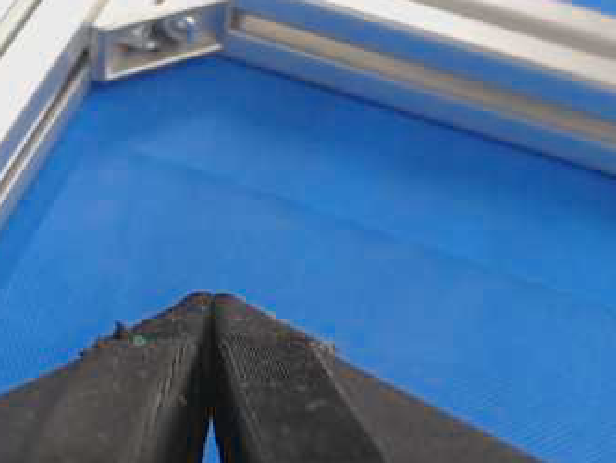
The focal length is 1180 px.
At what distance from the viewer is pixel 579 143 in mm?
305

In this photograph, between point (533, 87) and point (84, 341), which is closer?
point (84, 341)

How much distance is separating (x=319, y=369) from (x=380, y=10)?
0.646 ft

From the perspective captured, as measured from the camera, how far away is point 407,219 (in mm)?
292

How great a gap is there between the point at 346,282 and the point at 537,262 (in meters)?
0.048

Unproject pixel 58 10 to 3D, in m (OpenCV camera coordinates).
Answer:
(-0.060, -0.054, 0.283)

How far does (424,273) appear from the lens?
0.924 feet

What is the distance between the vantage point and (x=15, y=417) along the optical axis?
0.090 meters

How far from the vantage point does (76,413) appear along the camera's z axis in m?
0.092

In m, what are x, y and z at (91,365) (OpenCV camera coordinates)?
(-0.021, 0.013, 0.110)

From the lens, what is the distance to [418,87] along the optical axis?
0.305 m

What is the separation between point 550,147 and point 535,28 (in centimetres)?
3.0

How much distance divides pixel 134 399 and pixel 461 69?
0.217 m

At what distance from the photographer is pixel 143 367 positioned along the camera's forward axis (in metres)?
0.110

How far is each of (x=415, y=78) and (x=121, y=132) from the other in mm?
76

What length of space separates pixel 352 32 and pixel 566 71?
2.08 inches

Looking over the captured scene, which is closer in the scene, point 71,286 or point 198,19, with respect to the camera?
point 71,286

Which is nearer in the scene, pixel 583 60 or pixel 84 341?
pixel 84 341

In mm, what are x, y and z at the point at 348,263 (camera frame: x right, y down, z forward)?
(10, 8, 280)

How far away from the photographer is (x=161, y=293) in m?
0.265

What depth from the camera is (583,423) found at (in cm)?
26.2
